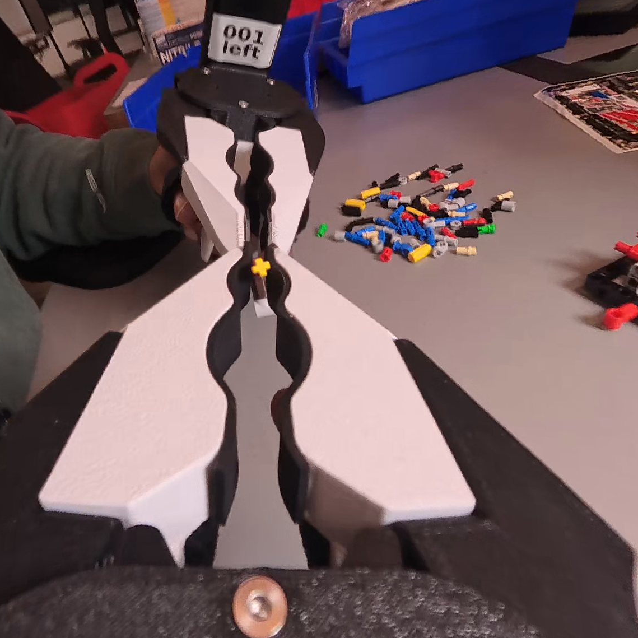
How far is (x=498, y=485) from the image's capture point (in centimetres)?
7.2

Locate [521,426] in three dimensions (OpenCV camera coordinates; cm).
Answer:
(8.9, 4.8, 22.4)

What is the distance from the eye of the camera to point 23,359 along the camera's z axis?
0.978ft

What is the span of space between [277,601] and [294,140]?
224 millimetres

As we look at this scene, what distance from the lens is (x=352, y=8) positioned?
638 mm

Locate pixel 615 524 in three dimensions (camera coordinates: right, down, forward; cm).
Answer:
(10.7, 7.5, 18.9)

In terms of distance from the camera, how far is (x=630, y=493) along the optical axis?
7.72 inches

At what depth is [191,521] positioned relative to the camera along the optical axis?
0.236ft

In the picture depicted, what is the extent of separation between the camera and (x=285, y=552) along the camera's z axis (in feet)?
0.642

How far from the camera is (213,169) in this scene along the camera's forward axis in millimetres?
200

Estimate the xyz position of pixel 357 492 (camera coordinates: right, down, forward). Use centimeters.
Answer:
(0.5, 2.5, 6.8)

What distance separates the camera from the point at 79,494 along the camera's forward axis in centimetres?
6.2

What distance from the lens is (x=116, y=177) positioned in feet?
1.126
